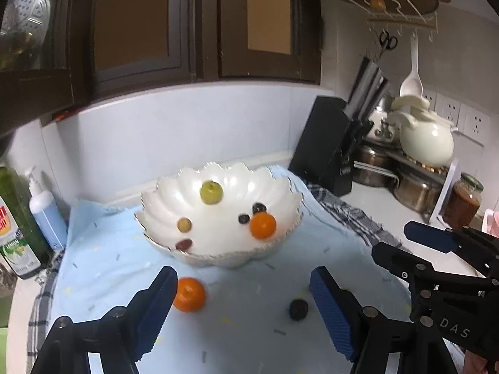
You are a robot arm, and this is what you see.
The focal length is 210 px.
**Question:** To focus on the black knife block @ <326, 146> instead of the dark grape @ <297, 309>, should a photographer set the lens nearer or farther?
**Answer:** farther

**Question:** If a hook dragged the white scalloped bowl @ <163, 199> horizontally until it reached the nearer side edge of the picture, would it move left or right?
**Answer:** left

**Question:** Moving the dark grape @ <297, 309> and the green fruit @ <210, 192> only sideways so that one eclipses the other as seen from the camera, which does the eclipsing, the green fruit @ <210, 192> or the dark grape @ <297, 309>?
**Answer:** the dark grape

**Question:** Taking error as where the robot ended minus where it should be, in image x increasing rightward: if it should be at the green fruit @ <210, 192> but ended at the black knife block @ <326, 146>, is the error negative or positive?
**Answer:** positive

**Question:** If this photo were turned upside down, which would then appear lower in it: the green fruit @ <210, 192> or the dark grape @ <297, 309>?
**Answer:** the green fruit

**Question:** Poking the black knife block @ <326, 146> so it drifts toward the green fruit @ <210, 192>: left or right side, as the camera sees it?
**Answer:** right

